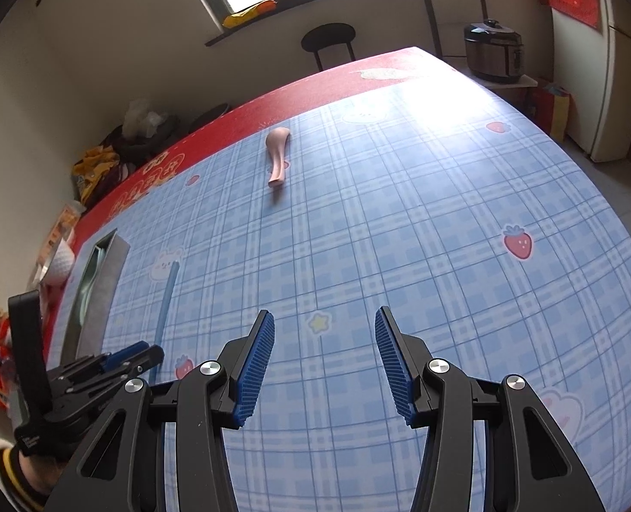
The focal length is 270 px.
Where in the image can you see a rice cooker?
(493,52)

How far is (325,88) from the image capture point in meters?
0.418

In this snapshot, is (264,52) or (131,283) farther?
(264,52)

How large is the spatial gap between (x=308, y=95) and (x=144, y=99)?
3.301 ft

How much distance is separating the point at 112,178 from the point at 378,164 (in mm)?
1058

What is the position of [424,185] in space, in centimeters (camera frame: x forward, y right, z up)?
(21.5, 9.6, 6.2)

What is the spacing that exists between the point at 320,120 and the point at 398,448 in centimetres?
38.5

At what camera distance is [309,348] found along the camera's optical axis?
176mm

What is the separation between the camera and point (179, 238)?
314 mm

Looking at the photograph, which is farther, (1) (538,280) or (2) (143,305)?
(2) (143,305)

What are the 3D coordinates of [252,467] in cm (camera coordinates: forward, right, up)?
(13.8, -4.5, -14.8)

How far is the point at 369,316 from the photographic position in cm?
17.3

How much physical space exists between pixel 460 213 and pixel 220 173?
32.8 centimetres

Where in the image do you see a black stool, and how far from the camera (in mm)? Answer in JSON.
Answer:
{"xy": [329, 41], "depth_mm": 861}

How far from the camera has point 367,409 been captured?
14.0 cm

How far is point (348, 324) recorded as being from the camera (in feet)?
0.575

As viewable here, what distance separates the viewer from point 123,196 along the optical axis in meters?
0.557

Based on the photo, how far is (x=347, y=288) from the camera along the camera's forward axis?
7.52 inches

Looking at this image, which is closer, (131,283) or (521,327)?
(521,327)
